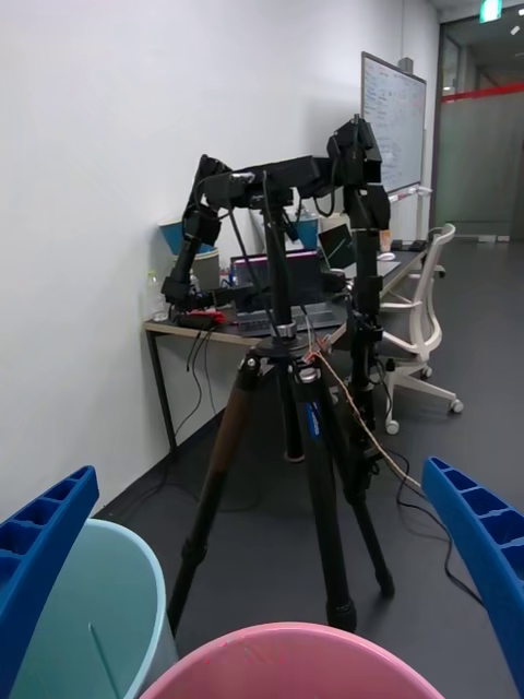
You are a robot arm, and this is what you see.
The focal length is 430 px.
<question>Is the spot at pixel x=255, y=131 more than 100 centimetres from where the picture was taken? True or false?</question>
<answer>true</answer>
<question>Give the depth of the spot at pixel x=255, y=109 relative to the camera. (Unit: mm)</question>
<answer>approx. 2217 millimetres</answer>
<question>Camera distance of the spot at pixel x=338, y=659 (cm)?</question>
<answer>approx. 20.9 centimetres</answer>
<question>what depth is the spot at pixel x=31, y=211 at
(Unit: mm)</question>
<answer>approx. 1301 millimetres</answer>
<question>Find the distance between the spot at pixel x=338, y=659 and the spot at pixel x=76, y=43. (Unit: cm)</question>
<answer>approx. 172.3 centimetres</answer>
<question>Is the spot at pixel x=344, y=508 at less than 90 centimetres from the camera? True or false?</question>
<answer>false</answer>
